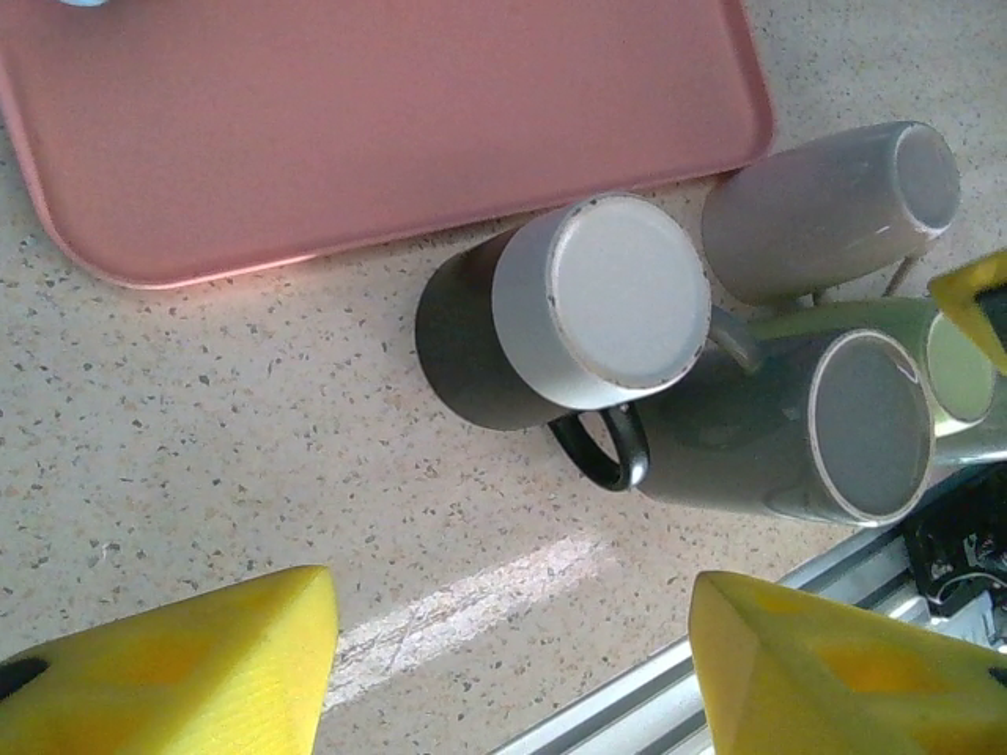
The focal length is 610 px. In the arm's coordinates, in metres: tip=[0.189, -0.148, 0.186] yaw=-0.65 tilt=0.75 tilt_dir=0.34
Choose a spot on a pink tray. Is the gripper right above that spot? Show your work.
Pink tray: at (395, 110)
Where the gripper would land: (319, 509)
Offset right in the picture: about 0.026 m
Offset up in the picture: about 0.178 m
Picture right, in the arm's axes = (cos(yaw), sin(yaw)) = (cos(-0.65), sin(-0.65)) = (0.796, -0.605)
Picture up, in the arm's axes = (-sin(yaw), cos(yaw)) = (0.605, 0.796)
Move = offset right * picture right + offset up * picture up = 0.026 * (0.796, -0.605) + 0.178 * (0.605, 0.796) = (0.128, 0.126) m
New position = tip + move = (0.189, -0.148) + (0.128, 0.126) = (0.317, -0.022) m
Length of the move = sqrt(0.128^2 + 0.126^2) = 0.180 m
Lined up (within 0.02 m)? 0.180 >= 0.02, so no
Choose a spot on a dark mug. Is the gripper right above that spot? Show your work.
Dark mug: at (520, 337)
Where the gripper would land: (319, 509)
Offset right in the picture: about 0.050 m
Offset up in the picture: about 0.062 m
Picture right, in the arm's axes = (cos(yaw), sin(yaw)) = (cos(-0.65), sin(-0.65)) = (0.796, -0.605)
Picture up, in the arm's axes = (-sin(yaw), cos(yaw)) = (0.605, 0.796)
Move = offset right * picture right + offset up * picture up = 0.050 * (0.796, -0.605) + 0.062 * (0.605, 0.796) = (0.077, 0.019) m
New position = tip + move = (0.189, -0.148) + (0.077, 0.019) = (0.266, -0.129) m
Length of the move = sqrt(0.077^2 + 0.019^2) = 0.079 m
Lined up (within 0.02 m)? 0.079 >= 0.02, so no
